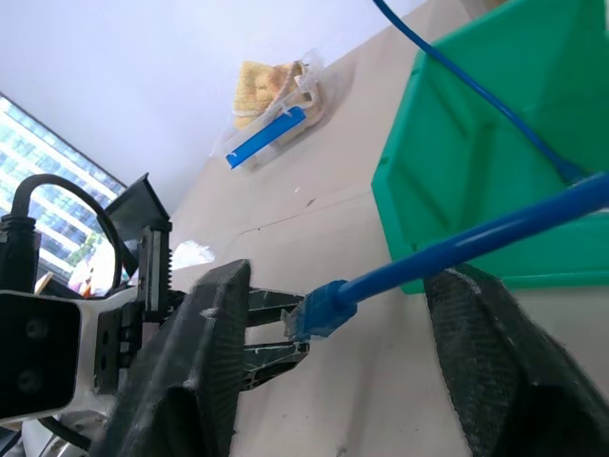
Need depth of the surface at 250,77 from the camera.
55.8 centimetres
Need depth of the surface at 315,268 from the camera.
32.3 centimetres
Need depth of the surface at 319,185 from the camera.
41.3 centimetres
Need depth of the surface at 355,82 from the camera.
53.0 centimetres
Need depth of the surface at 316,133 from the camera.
51.0 centimetres
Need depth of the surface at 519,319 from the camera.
6.5 centimetres
